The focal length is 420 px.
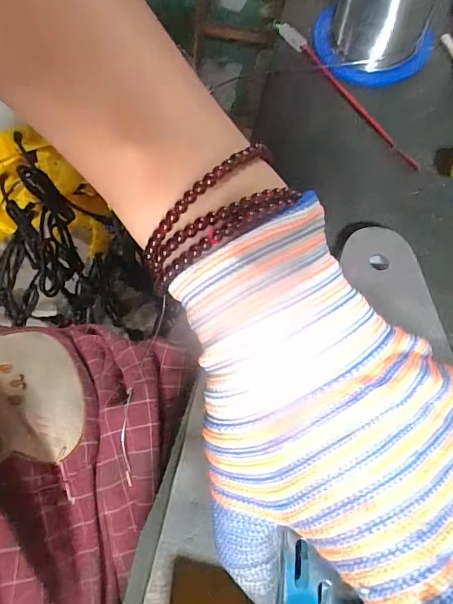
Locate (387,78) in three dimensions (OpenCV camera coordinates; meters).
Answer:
(0.093, -0.129, 0.241)

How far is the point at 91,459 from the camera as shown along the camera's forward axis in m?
0.271

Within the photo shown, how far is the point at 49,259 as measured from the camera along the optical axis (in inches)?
32.84

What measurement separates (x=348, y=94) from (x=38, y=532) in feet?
1.001

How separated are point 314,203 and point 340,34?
0.552 ft

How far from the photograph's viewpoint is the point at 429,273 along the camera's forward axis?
20.7 centimetres

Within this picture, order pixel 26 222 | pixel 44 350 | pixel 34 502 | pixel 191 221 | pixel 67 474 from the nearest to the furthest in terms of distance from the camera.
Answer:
1. pixel 191 221
2. pixel 34 502
3. pixel 67 474
4. pixel 44 350
5. pixel 26 222

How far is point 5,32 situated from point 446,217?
20.3cm

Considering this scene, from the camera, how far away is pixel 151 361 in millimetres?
296

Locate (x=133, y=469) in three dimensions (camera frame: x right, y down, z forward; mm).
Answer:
(-60, 109, 271)

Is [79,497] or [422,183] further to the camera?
[79,497]

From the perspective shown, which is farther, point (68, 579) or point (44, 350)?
point (44, 350)

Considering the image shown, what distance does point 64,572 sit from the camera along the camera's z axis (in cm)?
24.1

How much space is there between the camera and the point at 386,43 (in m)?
0.227

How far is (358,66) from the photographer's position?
23.5 centimetres

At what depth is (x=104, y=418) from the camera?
275 mm

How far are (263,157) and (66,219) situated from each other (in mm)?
621

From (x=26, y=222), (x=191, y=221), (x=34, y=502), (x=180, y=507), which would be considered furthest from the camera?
(x=26, y=222)

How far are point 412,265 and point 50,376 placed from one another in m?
0.243

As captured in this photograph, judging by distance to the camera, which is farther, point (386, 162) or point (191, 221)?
point (386, 162)

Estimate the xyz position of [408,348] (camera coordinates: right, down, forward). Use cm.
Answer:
(5.8, 1.5, 13.2)

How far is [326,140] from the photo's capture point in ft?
0.747
